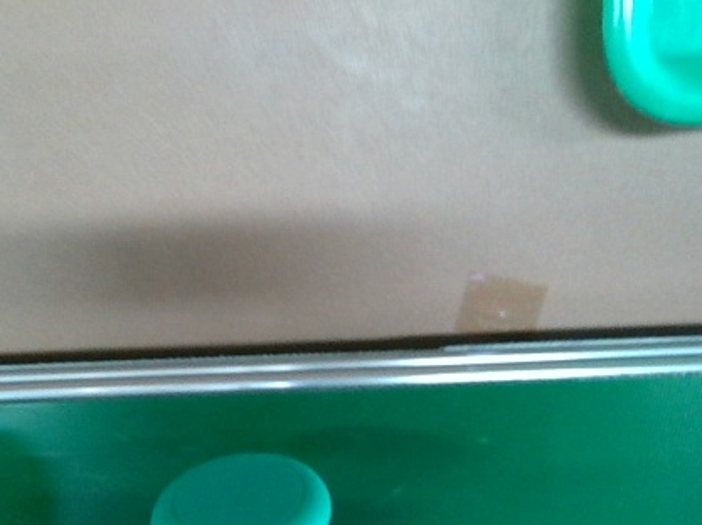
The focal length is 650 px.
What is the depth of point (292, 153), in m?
0.23
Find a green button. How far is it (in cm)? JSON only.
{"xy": [243, 514], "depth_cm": 13.3}
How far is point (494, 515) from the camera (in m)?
0.19
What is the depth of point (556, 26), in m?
0.21
